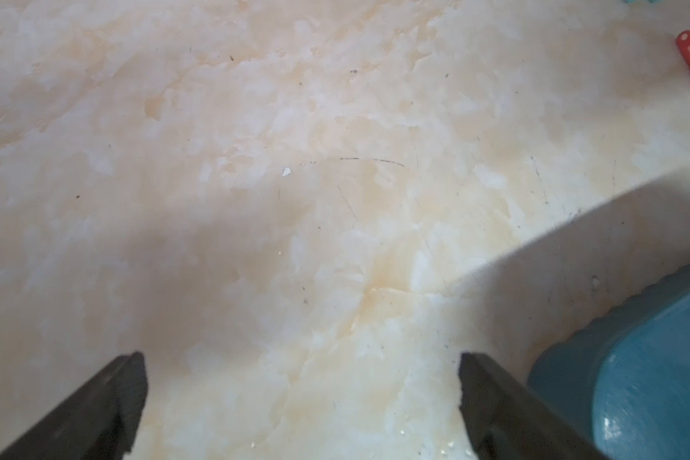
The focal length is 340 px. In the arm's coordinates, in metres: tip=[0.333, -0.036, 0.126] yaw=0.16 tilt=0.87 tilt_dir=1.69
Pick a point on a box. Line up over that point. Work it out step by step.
Box: pixel (645, 353)
Spot straight below the gripper: (290, 350)
Gap right in the image ≈ 0.221 m
Gap up in the image ≈ -0.002 m
Image right, in the arm's axes = (cos(yaw), sin(yaw)) = (cos(0.16), sin(0.16)) = (0.987, 0.159)
Image up, in the arm's axes = (-sin(yaw), cos(yaw)) = (-0.159, 0.987)
Move = gap right × image right + gap up × image up = 0.221 × (0.987, 0.159) + (-0.002) × (-0.159, 0.987) = (0.218, 0.033) m
Target = tip + move = (0.333, -0.036) + (0.218, 0.033) = (0.551, -0.003) m
Length of the move = √(0.218² + 0.033²) = 0.220 m
Lined up to begin with (within 0.02 m)? 0.220 ≥ 0.02, so no
